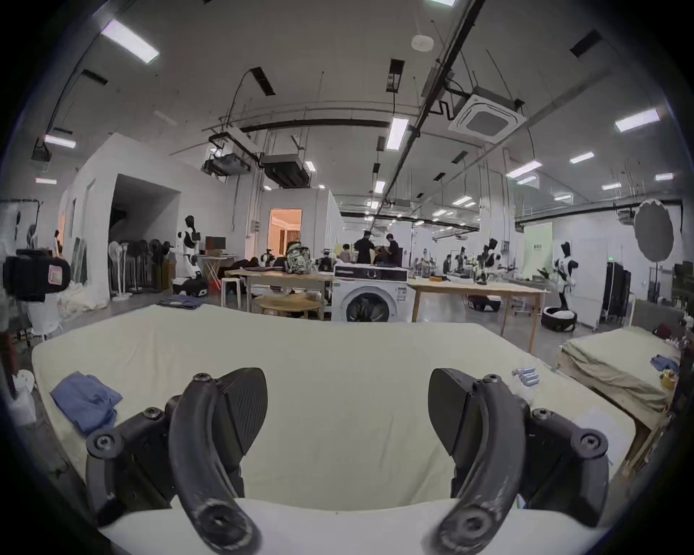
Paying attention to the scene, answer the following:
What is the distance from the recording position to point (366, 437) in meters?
0.35

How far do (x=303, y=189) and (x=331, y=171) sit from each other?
2831 mm

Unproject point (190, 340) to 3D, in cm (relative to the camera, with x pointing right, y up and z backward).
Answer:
(-62.6, -24.9, -64.3)

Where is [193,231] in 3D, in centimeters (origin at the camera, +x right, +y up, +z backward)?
(-293.6, 89.1, -316.8)

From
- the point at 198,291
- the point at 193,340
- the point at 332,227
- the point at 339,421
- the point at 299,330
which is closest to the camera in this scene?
the point at 339,421

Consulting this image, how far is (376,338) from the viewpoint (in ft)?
3.00

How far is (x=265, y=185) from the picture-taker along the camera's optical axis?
21.259ft

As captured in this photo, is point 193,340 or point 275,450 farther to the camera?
point 193,340

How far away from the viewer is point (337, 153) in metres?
7.50

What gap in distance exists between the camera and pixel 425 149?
649.5 centimetres

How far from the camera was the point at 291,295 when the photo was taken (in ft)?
7.71

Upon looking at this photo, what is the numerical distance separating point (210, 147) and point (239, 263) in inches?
164.40

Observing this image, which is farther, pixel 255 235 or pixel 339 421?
pixel 255 235

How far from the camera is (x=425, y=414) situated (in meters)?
0.41

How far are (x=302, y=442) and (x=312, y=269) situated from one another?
1.82 m

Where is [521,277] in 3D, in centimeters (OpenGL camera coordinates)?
(411.9, 0.5, -371.2)

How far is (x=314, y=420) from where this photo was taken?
393 mm

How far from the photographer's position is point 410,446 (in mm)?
316

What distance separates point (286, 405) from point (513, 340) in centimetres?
309.0

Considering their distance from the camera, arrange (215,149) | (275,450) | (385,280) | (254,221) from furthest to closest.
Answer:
(254,221) → (215,149) → (385,280) → (275,450)

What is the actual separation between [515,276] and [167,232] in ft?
28.49

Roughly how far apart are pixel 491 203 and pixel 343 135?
5598 millimetres

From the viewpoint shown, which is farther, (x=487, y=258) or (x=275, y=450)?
(x=487, y=258)
